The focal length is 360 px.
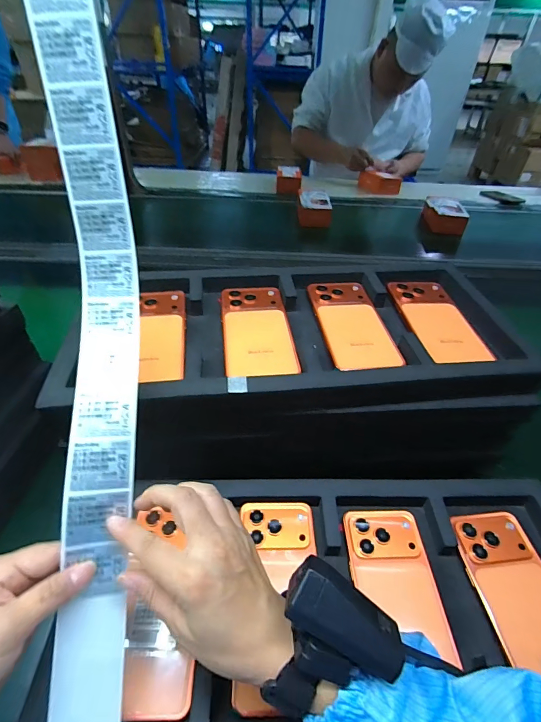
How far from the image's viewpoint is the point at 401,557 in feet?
1.168

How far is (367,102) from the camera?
4.583 ft

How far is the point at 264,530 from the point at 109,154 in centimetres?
35.7

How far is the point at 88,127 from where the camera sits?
259mm

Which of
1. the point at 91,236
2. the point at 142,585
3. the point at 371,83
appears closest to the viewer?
the point at 142,585

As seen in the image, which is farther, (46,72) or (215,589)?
(46,72)

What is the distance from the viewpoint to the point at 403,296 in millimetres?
470

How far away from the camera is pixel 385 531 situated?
37.1cm

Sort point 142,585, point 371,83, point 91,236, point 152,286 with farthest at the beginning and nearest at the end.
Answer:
point 371,83 > point 152,286 > point 91,236 > point 142,585

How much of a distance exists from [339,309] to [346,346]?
7.1 cm

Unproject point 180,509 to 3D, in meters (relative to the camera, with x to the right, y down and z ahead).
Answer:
(-0.061, 0.101, 0.247)

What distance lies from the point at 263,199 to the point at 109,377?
1190 mm

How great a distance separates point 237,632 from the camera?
22.0 cm

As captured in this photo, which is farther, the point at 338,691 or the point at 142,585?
the point at 142,585

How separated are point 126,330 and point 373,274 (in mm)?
327

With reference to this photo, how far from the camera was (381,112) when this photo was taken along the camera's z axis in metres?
1.392

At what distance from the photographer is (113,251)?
29.1 cm

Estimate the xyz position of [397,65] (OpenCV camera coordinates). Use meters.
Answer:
(0.430, -0.999, 1.228)

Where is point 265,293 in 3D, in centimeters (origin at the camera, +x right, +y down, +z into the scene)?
(-0.7, -8.6, 46.1)

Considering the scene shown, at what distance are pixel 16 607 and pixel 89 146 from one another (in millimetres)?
306

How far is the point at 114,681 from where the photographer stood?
0.807ft

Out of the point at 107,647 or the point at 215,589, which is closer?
the point at 215,589

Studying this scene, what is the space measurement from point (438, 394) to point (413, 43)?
1379 mm
